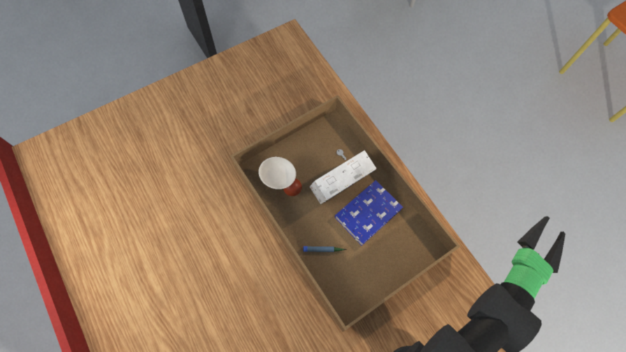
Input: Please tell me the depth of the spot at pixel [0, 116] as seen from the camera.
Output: About 2.30 meters.
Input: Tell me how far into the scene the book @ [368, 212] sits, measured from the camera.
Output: About 1.29 meters.
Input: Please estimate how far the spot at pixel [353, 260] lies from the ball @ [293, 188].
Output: About 0.27 meters.
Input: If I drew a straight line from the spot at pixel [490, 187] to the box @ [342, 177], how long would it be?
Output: About 1.27 meters.
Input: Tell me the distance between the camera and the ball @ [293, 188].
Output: About 1.29 meters.
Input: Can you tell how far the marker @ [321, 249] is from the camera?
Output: About 1.25 meters.
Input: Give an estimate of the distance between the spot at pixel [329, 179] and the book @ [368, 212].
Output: About 0.16 meters.
